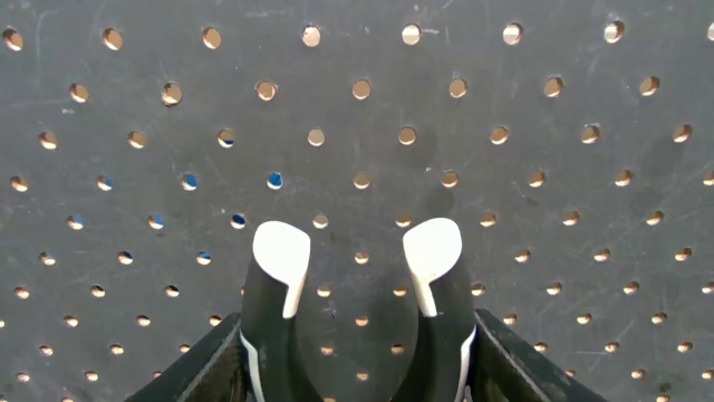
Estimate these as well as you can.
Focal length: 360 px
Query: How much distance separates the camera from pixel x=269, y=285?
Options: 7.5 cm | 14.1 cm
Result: 7.5 cm
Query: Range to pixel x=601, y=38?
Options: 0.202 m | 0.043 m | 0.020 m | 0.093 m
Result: 0.093 m
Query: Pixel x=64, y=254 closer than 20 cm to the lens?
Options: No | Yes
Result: Yes
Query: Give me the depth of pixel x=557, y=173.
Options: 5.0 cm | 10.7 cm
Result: 10.7 cm
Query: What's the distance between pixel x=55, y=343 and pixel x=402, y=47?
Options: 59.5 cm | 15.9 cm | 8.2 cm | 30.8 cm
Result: 15.9 cm
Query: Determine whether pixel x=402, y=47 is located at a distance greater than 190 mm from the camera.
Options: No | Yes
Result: No
